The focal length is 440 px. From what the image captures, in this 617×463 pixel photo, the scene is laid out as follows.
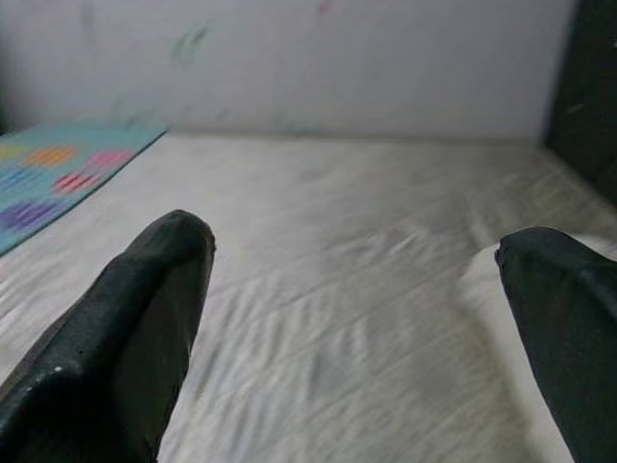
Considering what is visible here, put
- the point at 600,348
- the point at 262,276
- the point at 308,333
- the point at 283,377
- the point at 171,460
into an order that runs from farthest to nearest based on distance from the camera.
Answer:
the point at 262,276 → the point at 308,333 → the point at 283,377 → the point at 171,460 → the point at 600,348

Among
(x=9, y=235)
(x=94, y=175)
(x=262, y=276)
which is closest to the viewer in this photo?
(x=262, y=276)

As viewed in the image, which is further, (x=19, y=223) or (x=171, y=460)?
(x=19, y=223)

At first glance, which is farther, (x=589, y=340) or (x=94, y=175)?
(x=94, y=175)

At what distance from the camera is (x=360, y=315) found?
28.35 inches

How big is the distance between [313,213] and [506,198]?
1.569ft

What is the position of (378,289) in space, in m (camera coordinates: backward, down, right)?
(-0.777, 0.102, 0.123)

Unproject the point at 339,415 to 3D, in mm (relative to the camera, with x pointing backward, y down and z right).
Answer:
(-559, 230, 39)

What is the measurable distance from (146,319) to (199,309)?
1.16 inches

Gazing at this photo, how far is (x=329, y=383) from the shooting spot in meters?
0.602

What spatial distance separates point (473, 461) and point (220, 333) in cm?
38.5

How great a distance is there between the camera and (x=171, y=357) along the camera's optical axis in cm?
7.8

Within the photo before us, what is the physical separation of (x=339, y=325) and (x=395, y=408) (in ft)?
0.546

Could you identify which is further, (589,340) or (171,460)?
(171,460)

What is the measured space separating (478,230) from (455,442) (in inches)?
20.80

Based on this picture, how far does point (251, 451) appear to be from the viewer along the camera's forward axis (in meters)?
0.518

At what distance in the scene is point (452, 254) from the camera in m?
0.871

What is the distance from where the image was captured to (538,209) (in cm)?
102.7

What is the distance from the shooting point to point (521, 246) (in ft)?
0.308

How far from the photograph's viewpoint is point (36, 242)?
934 mm

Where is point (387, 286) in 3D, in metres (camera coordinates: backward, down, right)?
(-0.786, 0.098, 0.139)

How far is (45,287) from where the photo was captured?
0.801 metres

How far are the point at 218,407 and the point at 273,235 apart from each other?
42.9cm
